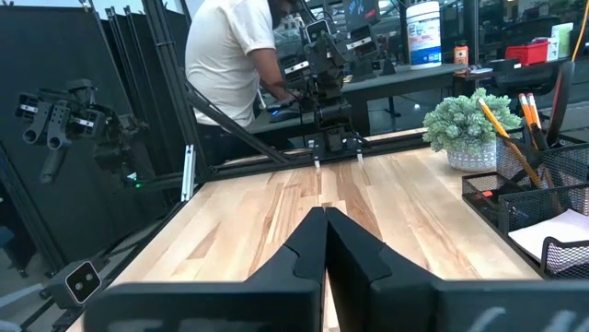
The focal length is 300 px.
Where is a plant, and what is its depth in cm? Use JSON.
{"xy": [461, 129], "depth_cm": 50.3}
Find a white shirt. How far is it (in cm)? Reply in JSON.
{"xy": [244, 17], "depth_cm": 99.8}
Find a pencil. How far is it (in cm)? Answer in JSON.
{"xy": [491, 118], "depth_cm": 46.0}
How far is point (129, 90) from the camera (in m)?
2.468
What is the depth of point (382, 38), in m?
0.601
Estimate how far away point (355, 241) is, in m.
0.077
